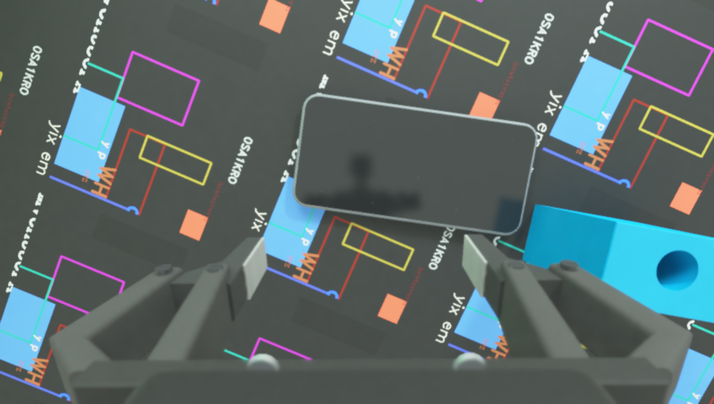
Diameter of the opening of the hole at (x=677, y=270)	2.0 centimetres
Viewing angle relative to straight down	6 deg
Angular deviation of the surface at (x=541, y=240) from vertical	0 deg
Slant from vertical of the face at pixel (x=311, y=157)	90 deg
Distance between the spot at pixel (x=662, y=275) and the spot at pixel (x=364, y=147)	18.3 centimetres
